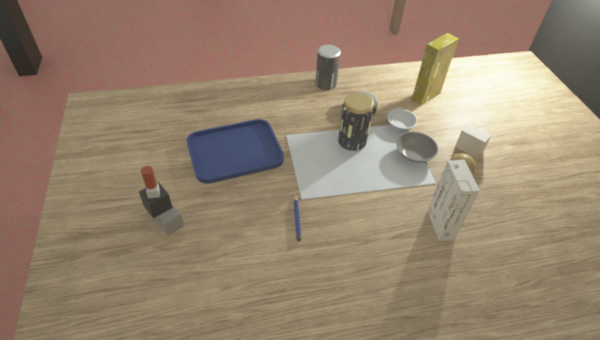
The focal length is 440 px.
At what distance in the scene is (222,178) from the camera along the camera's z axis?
1082 mm

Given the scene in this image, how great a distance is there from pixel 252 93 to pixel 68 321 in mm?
771

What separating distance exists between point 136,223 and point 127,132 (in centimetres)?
31.3

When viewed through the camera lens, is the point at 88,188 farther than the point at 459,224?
Yes

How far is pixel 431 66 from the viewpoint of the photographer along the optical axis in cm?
122.3

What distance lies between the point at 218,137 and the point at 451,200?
0.61 metres

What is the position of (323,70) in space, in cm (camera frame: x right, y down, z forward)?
(6.9, -29.0, 129.6)

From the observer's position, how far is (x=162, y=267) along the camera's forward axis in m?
0.92

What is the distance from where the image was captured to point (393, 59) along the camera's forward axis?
106.30 inches

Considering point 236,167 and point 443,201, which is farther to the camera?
point 236,167

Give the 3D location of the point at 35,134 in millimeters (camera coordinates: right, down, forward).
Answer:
(-1274, -172, 2139)

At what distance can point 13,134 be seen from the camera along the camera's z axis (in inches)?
83.84

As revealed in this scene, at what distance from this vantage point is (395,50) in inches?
109.10

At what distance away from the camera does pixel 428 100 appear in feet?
4.36

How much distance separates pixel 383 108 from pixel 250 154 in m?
0.42

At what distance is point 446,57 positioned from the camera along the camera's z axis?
1244 millimetres

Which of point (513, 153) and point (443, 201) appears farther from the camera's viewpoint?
point (513, 153)
